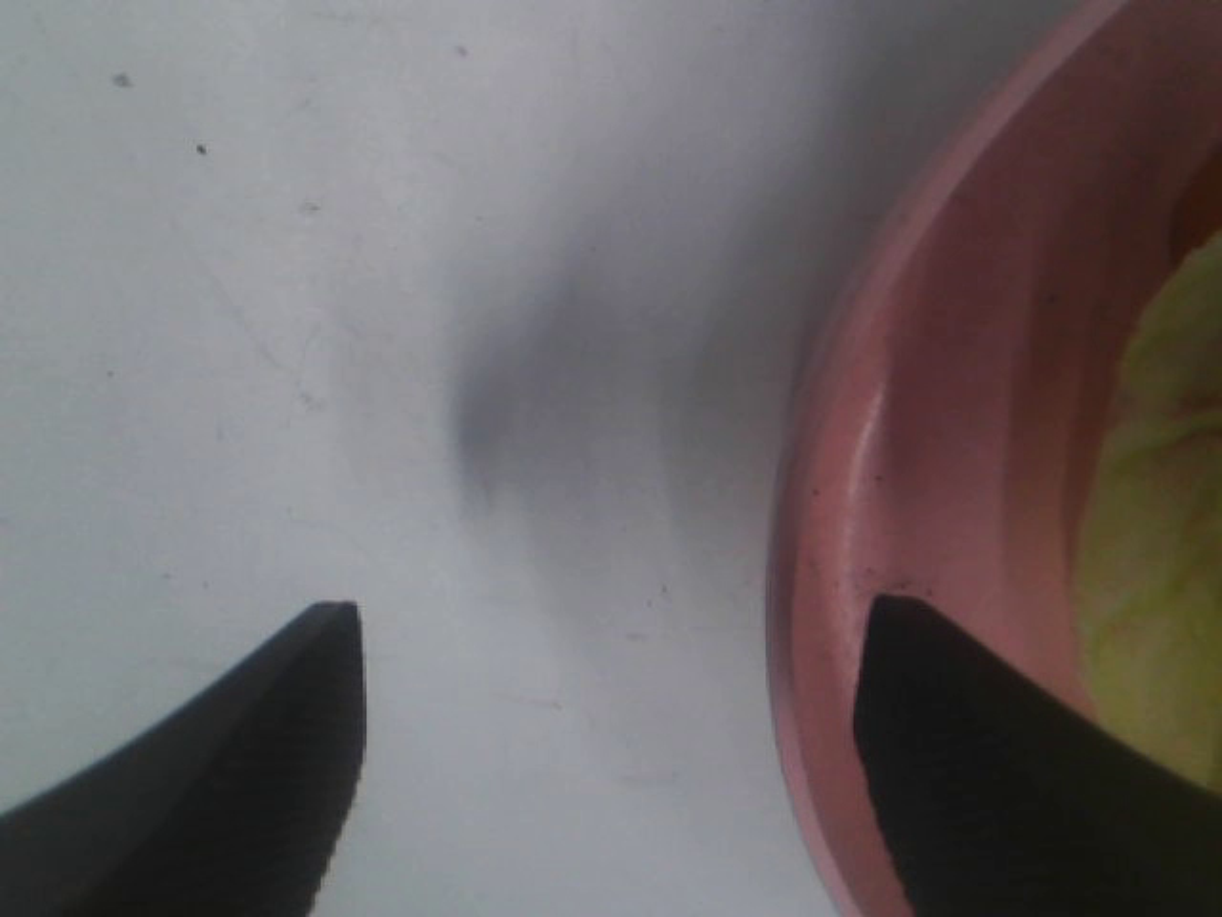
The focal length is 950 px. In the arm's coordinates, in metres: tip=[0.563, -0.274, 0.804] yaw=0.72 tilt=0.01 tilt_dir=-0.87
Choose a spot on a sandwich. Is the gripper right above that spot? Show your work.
Sandwich: pixel (1156, 495)
Spot straight below the gripper: (606, 486)
Offset right in the picture ≈ 0.078 m
Offset up in the picture ≈ 0.016 m
Picture right, in the arm's axes = (cos(yaw), sin(yaw)) = (cos(0.72), sin(0.72)) = (0.752, 0.659)
Picture up, in the arm's axes = (-sin(yaw), cos(yaw)) = (-0.659, 0.752)
Move = offset right × picture right + offset up × picture up = 0.078 × (0.752, 0.659) + 0.016 × (-0.659, 0.752) = (0.048, 0.063) m
Goal = tip + move = (0.563, -0.274) + (0.048, 0.063) = (0.611, -0.211) m
Length of the move = √(0.048² + 0.063²) = 0.079 m
Lined up (within 0.02 m)? 0.079 ≥ 0.02, so no
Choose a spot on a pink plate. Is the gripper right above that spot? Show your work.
Pink plate: pixel (841, 480)
Spot straight below the gripper: (606, 486)
Offset right in the picture ≈ 0.038 m
Offset up in the picture ≈ 0.007 m
Picture right, in the arm's axes = (cos(yaw), sin(yaw)) = (cos(0.72), sin(0.72)) = (0.752, 0.659)
Picture up, in the arm's axes = (-sin(yaw), cos(yaw)) = (-0.659, 0.752)
Move = offset right × picture right + offset up × picture up = 0.038 × (0.752, 0.659) + 0.007 × (-0.659, 0.752) = (0.024, 0.030) m
Goal = tip + move = (0.563, -0.274) + (0.024, 0.030) = (0.587, -0.244) m
Length of the move = √(0.024² + 0.030²) = 0.038 m
Lined up (within 0.02 m)? 0.038 ≥ 0.02, so no
